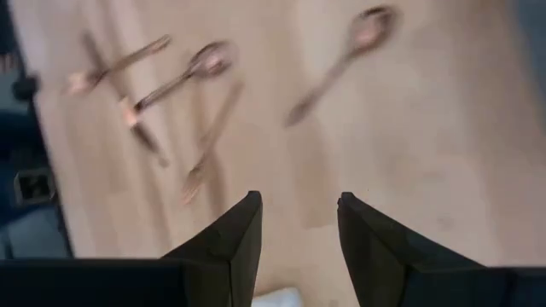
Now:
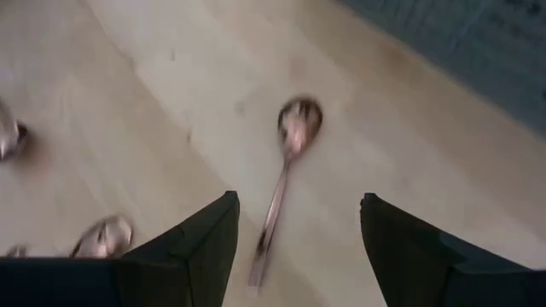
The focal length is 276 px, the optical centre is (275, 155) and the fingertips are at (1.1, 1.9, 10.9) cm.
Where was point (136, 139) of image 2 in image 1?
out of view
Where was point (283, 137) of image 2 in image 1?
[357, 31]
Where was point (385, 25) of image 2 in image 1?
out of view
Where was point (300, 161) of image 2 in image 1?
[360, 56]
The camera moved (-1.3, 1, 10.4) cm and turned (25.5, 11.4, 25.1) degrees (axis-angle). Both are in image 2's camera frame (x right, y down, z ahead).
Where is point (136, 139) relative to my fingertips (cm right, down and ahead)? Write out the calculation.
Match in image 1: out of view, so can't triangulate
Depth ≈ 24.8 cm
Right of the camera = (x − centre x) × depth ÷ focal length = (136 − 275) × 24.8 ÷ 276 = -12.5 cm
Down from the camera = (y − centre y) × depth ÷ focal length = (139 − 155) × 24.8 ÷ 276 = -1.4 cm
Offset = (right, down, depth) − fingertips = (-12.5, -1.4, 24.8) − (1.1, 1.9, 10.9) = (-13.6, -3.3, 13.9) cm
Between the fingers? no
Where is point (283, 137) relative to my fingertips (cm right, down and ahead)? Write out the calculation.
Match in image 1: (357, 31)
Lens distortion: small, but the shift is too small to rely on once the turn is undone
Depth ≈ 23.2 cm
Right of the camera = (x − centre x) × depth ÷ focal length = (283 − 275) × 23.2 ÷ 276 = 0.7 cm
Down from the camera = (y − centre y) × depth ÷ focal length = (137 − 155) × 23.2 ÷ 276 = -1.5 cm
Offset = (right, down, depth) − fingertips = (0.7, -1.5, 23.2) − (1.1, 1.9, 10.9) = (-0.4, -3.4, 12.3) cm
Between the fingers? no
